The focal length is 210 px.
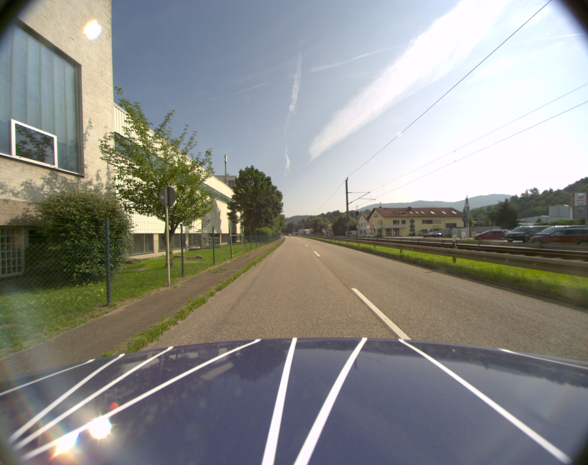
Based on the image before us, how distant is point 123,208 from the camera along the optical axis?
280 inches

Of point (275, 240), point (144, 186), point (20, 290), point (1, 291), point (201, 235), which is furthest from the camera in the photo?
point (275, 240)

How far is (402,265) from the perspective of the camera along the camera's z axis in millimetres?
9980

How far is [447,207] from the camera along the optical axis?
72.3 meters

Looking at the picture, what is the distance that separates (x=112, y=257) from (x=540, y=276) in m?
11.5

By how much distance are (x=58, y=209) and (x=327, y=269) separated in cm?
891

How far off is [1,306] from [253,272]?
6546mm

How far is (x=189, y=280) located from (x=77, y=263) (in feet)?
9.44

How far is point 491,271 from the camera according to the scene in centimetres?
728

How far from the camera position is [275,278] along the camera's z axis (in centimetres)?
781

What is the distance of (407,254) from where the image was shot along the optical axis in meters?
12.4

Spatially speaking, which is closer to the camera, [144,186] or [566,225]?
[144,186]

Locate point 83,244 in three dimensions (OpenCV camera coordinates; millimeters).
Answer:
(-5687, 257, 5545)

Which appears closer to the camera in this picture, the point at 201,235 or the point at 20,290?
the point at 20,290

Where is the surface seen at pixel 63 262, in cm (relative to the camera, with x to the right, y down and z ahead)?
(-609, 73, 543)

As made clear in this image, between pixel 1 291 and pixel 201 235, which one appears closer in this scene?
pixel 1 291

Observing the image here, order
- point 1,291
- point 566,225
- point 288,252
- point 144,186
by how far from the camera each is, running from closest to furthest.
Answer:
point 1,291
point 144,186
point 288,252
point 566,225

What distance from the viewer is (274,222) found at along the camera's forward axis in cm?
4084

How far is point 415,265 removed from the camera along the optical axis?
924 cm

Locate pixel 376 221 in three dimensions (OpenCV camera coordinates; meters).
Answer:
(27.89, -4.47, 70.34)

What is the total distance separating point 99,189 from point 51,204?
225cm

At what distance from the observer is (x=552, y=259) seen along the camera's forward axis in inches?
331

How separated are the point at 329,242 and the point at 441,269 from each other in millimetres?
24231
